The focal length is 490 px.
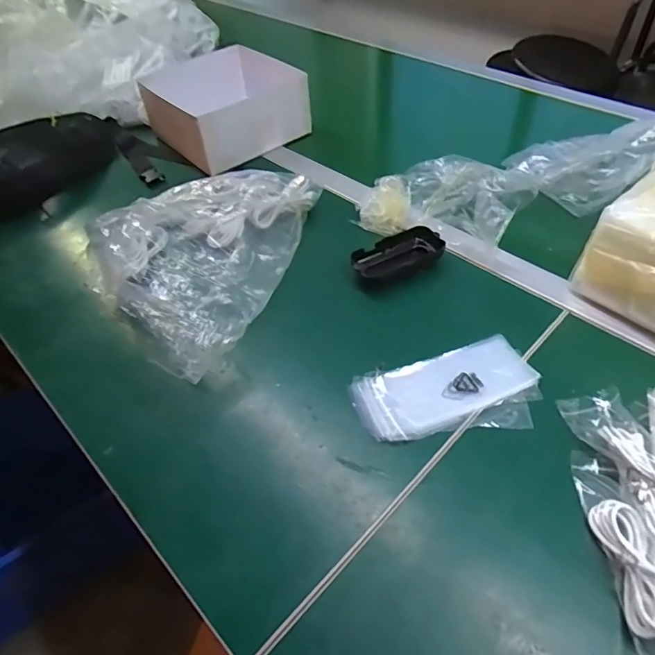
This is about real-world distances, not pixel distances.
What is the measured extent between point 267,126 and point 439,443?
57.9cm

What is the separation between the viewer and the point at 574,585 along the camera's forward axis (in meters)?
0.357

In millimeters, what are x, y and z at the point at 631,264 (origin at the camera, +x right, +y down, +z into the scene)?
(293, -61, 471)

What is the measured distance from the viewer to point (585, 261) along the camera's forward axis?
1.669 feet

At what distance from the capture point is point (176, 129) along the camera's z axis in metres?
0.750

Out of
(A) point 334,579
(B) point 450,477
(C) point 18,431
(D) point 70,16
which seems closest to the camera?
(A) point 334,579

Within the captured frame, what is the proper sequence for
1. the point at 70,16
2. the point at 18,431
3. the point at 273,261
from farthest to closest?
the point at 18,431 → the point at 70,16 → the point at 273,261

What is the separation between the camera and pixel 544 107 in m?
2.019

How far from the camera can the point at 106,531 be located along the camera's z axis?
42.91 inches

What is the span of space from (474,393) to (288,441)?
0.181 meters

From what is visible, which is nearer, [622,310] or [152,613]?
[622,310]

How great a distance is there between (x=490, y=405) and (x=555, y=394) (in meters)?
0.061

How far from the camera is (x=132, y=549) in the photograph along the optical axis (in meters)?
1.146

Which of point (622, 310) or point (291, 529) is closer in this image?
point (291, 529)

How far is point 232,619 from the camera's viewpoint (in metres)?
0.354

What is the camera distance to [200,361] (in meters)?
0.484

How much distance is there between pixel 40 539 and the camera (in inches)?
39.34

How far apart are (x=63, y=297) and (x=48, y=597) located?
2.752 feet

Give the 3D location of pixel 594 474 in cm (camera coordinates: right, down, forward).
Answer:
(22.0, 12.1, 40.2)

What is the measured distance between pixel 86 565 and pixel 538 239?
115.7cm

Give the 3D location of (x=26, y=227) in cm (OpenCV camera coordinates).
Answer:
(-45.2, -15.0, 73.2)

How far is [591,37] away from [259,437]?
2347mm
